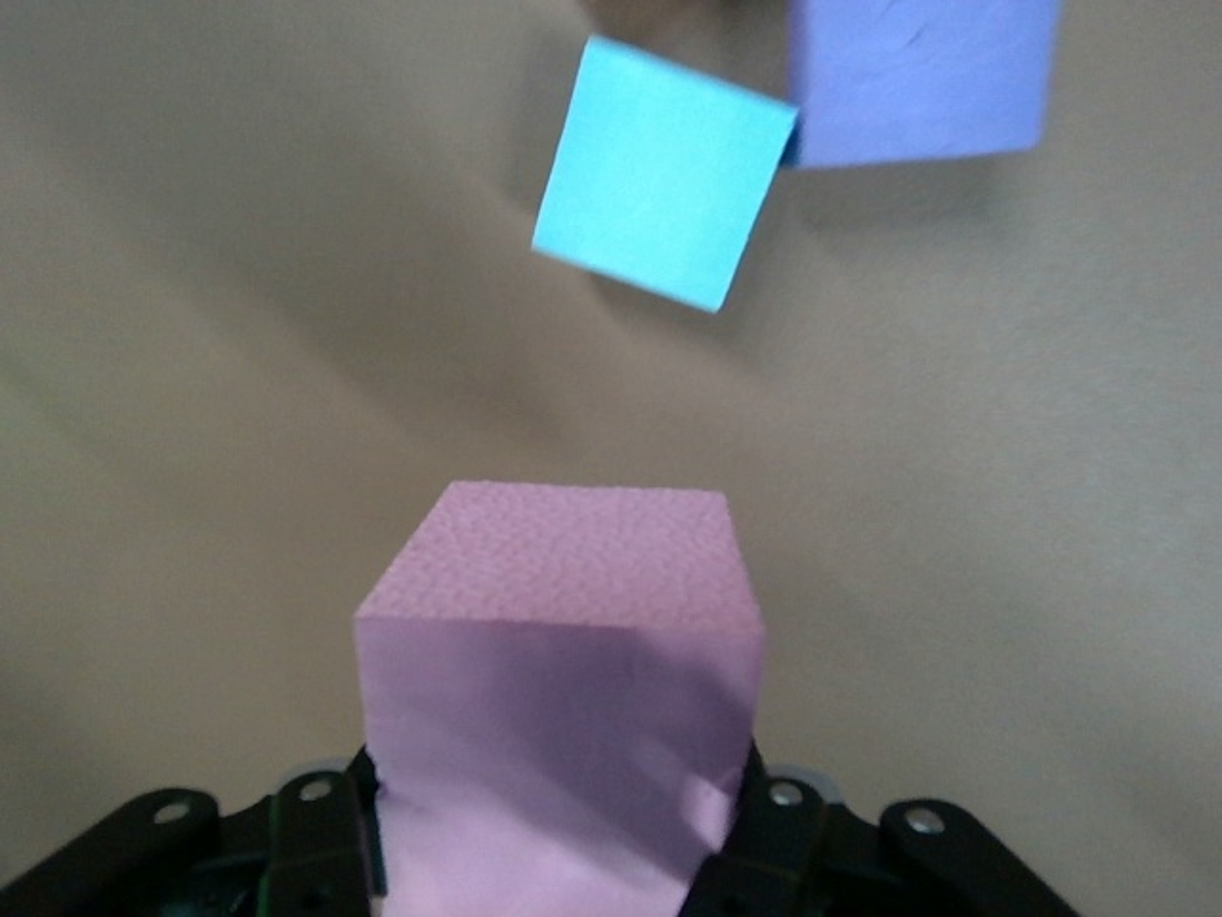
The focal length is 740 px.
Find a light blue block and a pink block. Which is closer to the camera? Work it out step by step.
Light blue block: pixel (669, 153), depth: about 20.9 cm
Pink block: pixel (562, 639), depth: about 10.3 cm
Depths: 10.3 < 20.9
Answer: pink block
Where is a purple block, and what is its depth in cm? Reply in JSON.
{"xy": [892, 77], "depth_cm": 19.4}
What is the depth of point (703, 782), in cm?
11.1
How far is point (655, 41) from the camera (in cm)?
25.1
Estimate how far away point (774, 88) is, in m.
0.251
